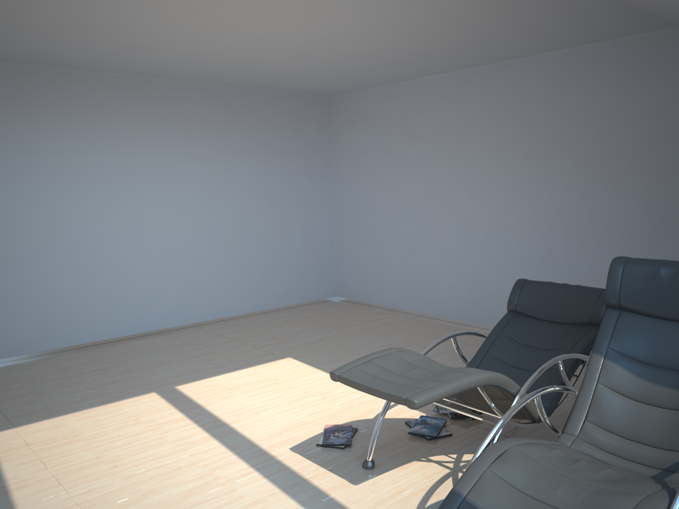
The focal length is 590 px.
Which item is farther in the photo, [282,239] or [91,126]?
[282,239]

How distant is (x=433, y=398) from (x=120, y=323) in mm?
4825

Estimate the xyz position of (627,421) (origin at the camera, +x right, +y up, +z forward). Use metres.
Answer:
(1.38, -0.80, 2.82)

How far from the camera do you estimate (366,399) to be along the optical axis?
15.2 ft

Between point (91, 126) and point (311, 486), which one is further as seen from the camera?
point (91, 126)

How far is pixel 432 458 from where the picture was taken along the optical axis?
11.8ft

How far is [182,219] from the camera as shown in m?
7.01

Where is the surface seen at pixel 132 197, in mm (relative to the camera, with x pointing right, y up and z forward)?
(-2315, 643, 6592)

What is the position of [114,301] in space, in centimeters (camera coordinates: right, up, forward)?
(-250, -53, 654)

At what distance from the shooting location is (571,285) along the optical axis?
4064 millimetres

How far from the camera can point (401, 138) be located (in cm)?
743

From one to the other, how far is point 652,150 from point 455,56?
6.74 feet

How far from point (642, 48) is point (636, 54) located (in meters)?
0.07

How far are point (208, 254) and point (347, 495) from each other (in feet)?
15.0

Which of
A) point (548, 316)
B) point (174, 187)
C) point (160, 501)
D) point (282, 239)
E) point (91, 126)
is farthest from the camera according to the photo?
point (282, 239)

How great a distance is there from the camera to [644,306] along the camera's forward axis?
304cm

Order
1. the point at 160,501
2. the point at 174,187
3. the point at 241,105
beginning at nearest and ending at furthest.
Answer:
the point at 160,501 < the point at 174,187 < the point at 241,105

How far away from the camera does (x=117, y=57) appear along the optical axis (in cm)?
560

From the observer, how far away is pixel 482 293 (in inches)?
265

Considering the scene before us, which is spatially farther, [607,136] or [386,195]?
[386,195]

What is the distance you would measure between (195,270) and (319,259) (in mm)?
1940

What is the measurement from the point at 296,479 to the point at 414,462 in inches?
28.4

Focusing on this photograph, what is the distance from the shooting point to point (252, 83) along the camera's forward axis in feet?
23.7
